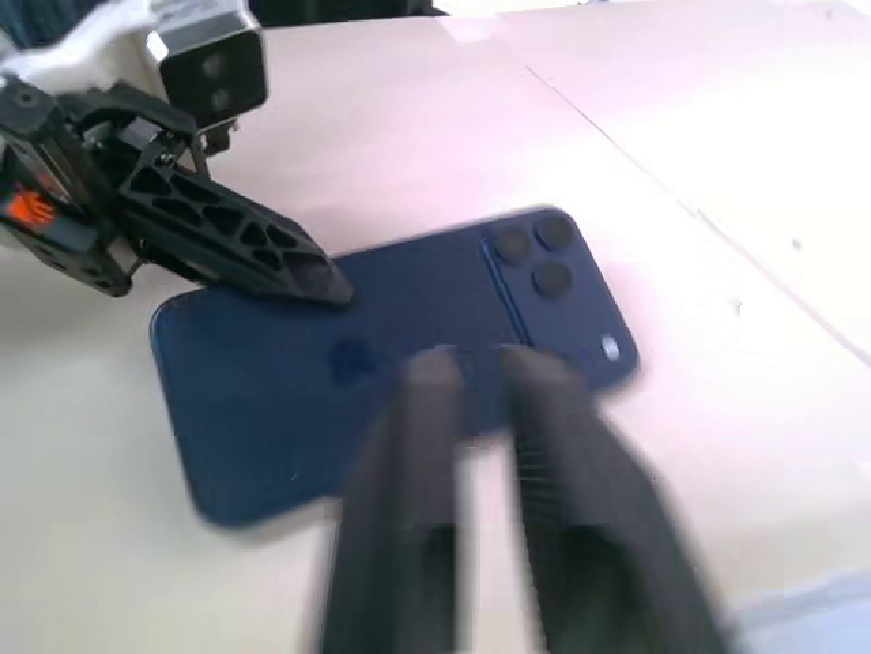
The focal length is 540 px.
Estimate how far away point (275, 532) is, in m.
0.16
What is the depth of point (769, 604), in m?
0.14
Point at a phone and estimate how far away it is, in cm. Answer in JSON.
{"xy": [234, 384], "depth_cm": 16.1}
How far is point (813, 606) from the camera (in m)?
0.14
